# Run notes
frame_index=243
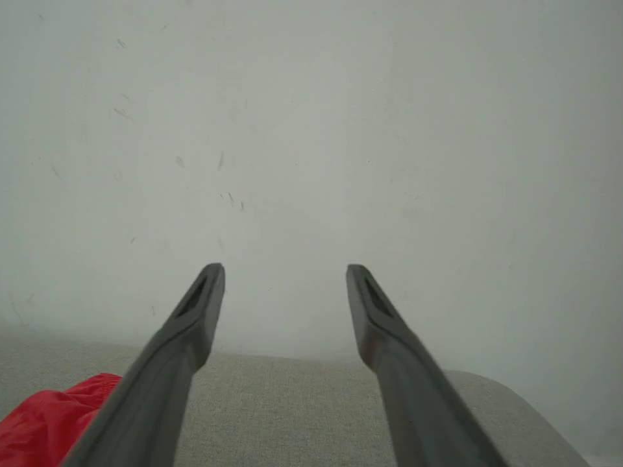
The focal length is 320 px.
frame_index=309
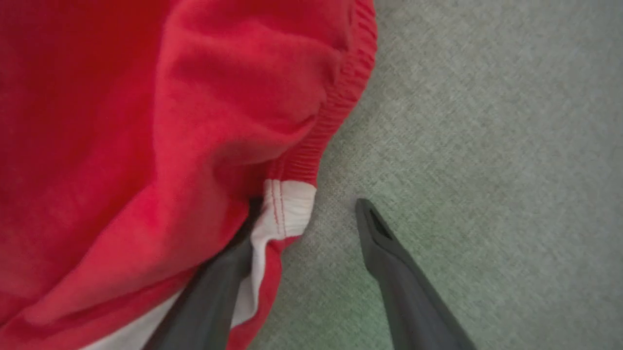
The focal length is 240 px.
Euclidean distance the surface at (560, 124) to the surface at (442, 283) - 9.8 centimetres
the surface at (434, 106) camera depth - 10.3 centimetres
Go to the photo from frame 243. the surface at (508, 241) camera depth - 51.3 centimetres
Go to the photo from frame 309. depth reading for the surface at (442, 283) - 10.3 centimetres
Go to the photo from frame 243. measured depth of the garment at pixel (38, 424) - 22.1 centimetres
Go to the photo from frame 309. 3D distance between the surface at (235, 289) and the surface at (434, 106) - 10.6 centimetres
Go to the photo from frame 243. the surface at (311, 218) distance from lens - 49.3 centimetres
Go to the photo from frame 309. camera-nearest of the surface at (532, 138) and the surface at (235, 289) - The surface at (235, 289)
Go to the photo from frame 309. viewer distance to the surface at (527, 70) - 11.0 centimetres
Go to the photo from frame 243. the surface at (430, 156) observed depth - 47.4 centimetres
